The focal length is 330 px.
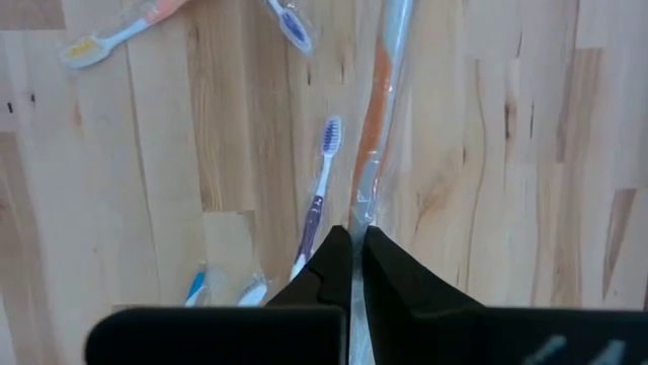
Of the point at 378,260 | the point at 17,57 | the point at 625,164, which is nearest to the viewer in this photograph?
the point at 378,260

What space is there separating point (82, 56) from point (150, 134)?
75 mm

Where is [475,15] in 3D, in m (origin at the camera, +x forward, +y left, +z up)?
(0.255, -0.118, 0.131)

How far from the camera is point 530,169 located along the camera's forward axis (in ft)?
0.911

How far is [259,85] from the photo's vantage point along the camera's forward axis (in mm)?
258

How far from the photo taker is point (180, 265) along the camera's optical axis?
0.923ft

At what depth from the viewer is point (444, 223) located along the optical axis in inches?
11.16

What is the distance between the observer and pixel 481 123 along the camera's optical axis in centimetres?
26.9

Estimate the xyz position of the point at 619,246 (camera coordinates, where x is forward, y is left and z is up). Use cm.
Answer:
(29.3, -26.4, -5.7)

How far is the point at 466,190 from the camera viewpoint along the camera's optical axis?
279mm

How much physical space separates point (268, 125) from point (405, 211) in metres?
0.134

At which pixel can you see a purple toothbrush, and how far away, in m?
[316, 203], 0.270 m

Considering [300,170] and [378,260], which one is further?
[300,170]

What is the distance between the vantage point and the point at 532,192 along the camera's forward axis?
0.922 ft

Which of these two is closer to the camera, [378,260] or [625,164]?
[378,260]

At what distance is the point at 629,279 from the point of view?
0.980 feet

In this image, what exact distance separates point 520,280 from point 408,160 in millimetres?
153

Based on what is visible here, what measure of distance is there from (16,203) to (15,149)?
0.145 ft
